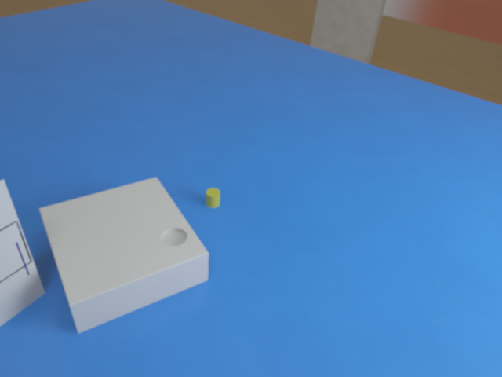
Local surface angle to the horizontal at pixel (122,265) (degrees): 0
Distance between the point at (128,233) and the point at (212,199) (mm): 103
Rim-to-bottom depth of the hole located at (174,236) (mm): 4
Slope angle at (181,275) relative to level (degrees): 90
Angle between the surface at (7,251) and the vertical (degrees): 0
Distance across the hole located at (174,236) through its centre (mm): 21
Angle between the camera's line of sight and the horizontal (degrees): 38
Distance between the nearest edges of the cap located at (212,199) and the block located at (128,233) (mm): 43
